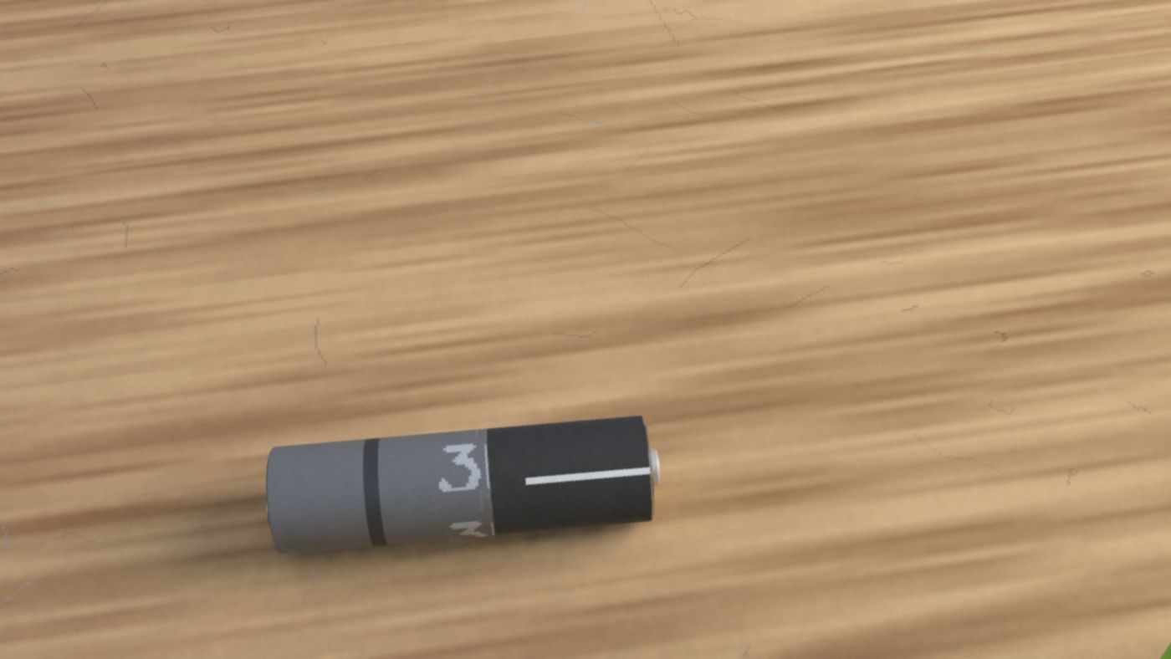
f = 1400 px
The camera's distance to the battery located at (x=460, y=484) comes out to eighteen centimetres.
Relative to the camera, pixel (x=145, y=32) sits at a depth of twenty-six centimetres.
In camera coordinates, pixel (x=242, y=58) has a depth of twenty-six centimetres.
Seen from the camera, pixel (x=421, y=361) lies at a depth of twenty-one centimetres.
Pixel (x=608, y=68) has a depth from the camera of twenty-five centimetres.
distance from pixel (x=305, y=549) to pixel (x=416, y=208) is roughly seven centimetres
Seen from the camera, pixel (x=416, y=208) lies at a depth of twenty-three centimetres.
